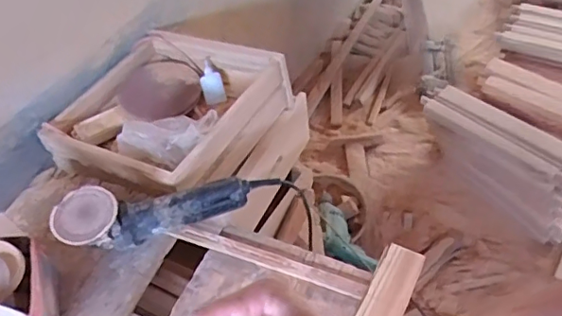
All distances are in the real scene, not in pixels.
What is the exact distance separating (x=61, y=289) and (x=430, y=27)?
5.355 feet

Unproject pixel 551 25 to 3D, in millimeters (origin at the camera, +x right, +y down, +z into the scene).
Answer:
(853, -420, 1736)

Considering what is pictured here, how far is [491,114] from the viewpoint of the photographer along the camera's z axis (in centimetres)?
149.0

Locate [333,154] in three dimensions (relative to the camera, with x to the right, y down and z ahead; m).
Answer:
(0.173, -0.011, 1.808)

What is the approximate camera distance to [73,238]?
0.785 m

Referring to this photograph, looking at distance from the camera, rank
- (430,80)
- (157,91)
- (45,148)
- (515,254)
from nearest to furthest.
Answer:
(45,148) < (157,91) < (515,254) < (430,80)

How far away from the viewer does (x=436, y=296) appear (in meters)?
1.507

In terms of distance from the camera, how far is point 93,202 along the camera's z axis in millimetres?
815

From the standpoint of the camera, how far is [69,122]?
1101 millimetres

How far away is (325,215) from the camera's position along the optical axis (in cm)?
153.8

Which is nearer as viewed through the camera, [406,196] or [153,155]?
[153,155]

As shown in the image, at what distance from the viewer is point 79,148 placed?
100.5 cm

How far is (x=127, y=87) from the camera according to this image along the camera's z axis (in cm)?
117.4

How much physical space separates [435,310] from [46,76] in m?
1.124

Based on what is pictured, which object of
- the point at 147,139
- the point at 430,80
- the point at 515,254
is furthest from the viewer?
the point at 430,80

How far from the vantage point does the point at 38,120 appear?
1.081 meters

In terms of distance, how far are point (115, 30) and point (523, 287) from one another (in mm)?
1209

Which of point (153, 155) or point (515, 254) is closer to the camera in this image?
point (153, 155)

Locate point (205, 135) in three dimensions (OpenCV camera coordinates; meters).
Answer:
(-0.132, -0.039, 0.961)

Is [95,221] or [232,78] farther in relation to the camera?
[232,78]

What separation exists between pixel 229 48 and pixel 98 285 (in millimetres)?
531

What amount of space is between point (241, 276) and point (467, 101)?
3.157ft

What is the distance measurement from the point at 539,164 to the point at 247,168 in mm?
777
